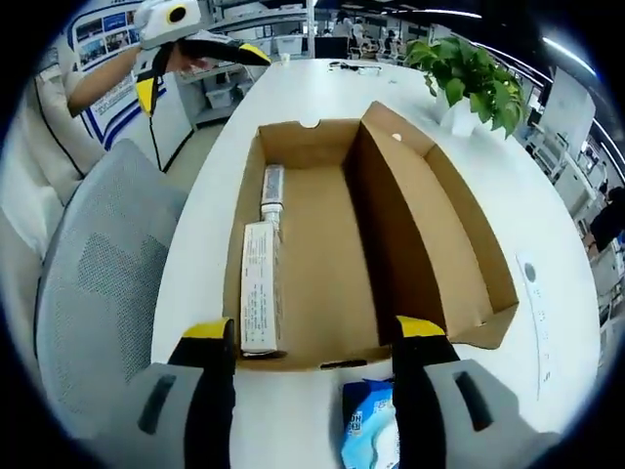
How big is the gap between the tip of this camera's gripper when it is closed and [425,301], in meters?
0.078

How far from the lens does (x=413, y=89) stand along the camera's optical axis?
2.274ft

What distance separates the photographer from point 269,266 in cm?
16.6

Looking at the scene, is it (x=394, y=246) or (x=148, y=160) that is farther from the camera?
(x=148, y=160)

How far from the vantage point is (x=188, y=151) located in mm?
1780

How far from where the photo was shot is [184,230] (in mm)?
270

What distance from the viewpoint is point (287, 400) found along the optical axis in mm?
151

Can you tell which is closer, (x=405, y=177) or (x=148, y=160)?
(x=405, y=177)

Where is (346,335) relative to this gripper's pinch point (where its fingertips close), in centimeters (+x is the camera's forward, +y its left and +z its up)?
(6.0, -2.2, -5.1)

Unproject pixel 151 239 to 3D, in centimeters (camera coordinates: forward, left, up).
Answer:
(25.5, 25.8, -1.4)

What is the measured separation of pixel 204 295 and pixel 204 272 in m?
0.032

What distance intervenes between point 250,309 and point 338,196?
0.667 ft

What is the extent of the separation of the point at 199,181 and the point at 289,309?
0.934 feet

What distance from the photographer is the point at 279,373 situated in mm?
168

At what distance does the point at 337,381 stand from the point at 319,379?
0.69 inches

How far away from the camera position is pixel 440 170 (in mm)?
289

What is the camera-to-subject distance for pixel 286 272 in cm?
23.0

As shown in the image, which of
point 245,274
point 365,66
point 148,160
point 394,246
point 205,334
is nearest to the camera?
point 205,334

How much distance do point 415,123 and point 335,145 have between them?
33.3cm

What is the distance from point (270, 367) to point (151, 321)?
0.776 ft

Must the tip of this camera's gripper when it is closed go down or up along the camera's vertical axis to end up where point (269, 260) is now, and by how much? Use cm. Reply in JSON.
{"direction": "up", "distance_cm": 3.1}

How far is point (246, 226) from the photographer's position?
191mm

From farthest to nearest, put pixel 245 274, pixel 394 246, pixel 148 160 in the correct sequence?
pixel 148 160 → pixel 394 246 → pixel 245 274

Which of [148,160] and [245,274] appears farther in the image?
[148,160]

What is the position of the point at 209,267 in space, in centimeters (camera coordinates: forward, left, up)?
(23.6, 13.2, -4.6)

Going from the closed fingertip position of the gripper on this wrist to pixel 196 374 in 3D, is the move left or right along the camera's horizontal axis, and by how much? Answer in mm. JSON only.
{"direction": "left", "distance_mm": 54}

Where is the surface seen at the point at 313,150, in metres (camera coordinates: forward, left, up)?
(0.303, -0.001, 0.124)
